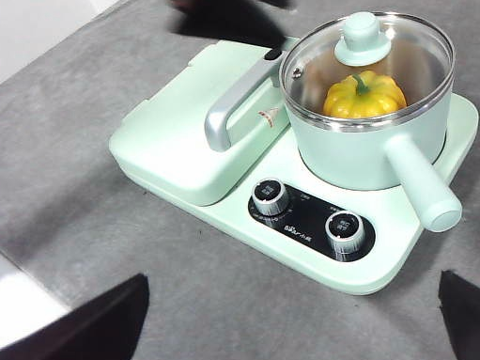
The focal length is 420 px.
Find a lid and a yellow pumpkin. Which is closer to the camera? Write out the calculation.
Lid: at (364, 38), depth ~ 34.8 cm
Yellow pumpkin: at (364, 96), depth ~ 41.4 cm
Compare the depths: 34.8 < 41.4
Answer: lid
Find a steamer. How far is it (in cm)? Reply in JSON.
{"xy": [361, 153], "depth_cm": 36.6}
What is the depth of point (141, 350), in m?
0.409
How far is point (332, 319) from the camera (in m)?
0.391
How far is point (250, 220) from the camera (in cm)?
41.2
